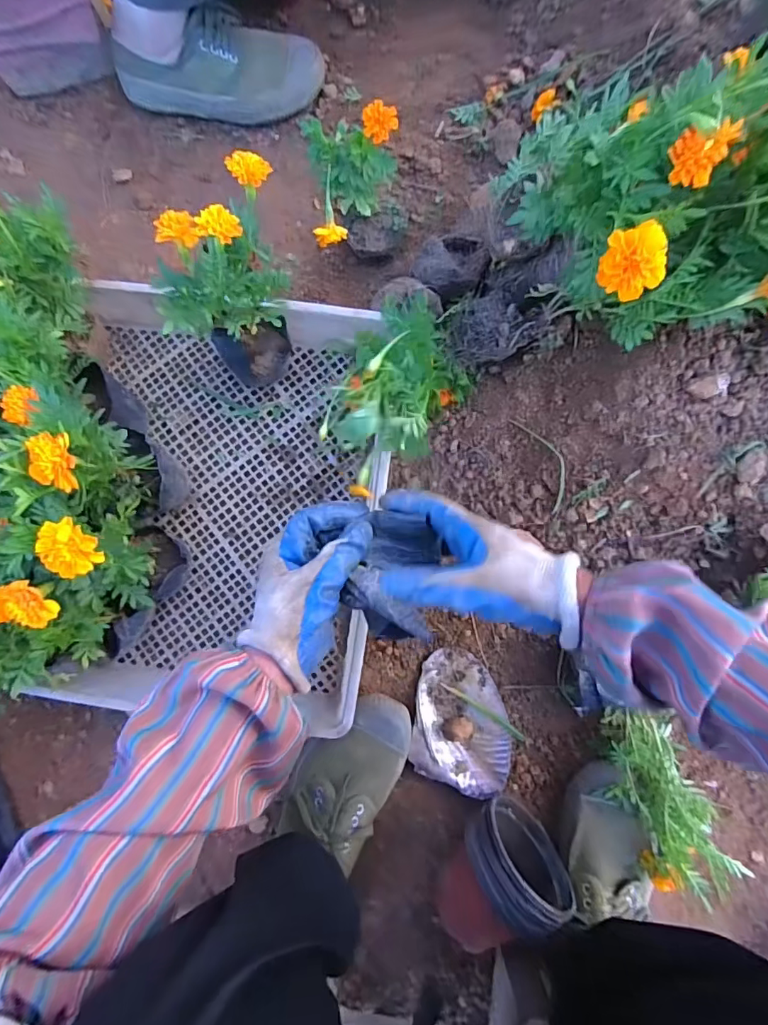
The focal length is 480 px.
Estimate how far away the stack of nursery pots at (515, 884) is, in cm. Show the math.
Edges: (498, 796), (497, 947)
True size ≈ 14.0 cm
Apparent size = √((498 - 497)² + (947 - 796)²) = 151 px
Depth = focal length · true size / apparent size = 480 · 14.0 / 151 = 44.5 cm
